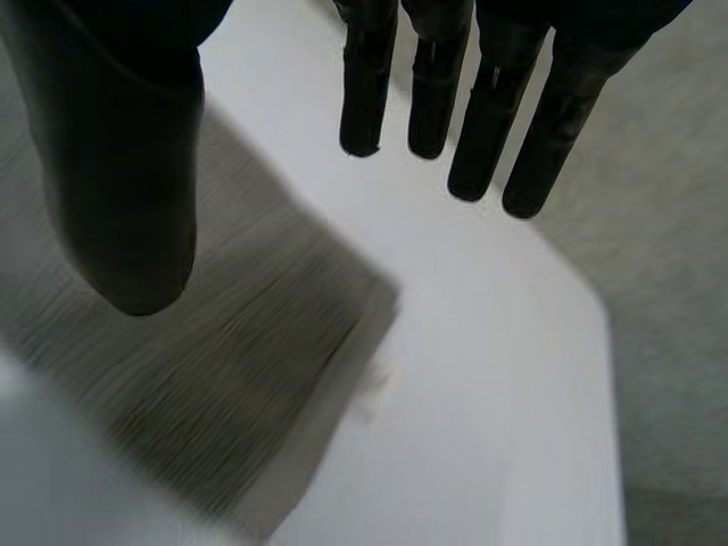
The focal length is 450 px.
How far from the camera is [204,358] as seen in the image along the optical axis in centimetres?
21.3

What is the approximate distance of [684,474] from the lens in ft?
2.392

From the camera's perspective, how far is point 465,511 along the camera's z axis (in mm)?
259

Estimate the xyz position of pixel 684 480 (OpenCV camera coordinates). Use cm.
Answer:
(53.6, 35.0, 73.4)

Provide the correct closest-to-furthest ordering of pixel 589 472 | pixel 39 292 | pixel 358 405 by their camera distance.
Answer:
pixel 39 292 → pixel 358 405 → pixel 589 472

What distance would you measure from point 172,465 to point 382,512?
0.107 meters

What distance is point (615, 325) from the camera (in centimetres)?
66.6

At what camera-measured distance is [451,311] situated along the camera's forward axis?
14.50 inches

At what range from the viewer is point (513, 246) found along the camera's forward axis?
0.546m

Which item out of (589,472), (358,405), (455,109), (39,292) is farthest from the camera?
(455,109)

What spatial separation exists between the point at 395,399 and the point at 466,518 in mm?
77

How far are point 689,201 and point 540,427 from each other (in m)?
0.395

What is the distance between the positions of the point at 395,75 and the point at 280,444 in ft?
1.835

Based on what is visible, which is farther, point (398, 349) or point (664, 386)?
point (664, 386)

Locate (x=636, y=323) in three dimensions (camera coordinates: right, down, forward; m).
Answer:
(0.405, 0.080, 0.652)

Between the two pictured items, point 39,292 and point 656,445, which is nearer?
point 39,292

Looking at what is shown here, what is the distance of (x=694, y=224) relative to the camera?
0.566 m

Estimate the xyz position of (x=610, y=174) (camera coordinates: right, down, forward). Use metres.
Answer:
(0.326, -0.124, 0.581)

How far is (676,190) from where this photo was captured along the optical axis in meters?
0.557

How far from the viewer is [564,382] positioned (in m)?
0.426

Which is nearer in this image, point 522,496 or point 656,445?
point 522,496

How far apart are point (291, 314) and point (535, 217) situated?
0.492m

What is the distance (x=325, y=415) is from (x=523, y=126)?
0.506 metres
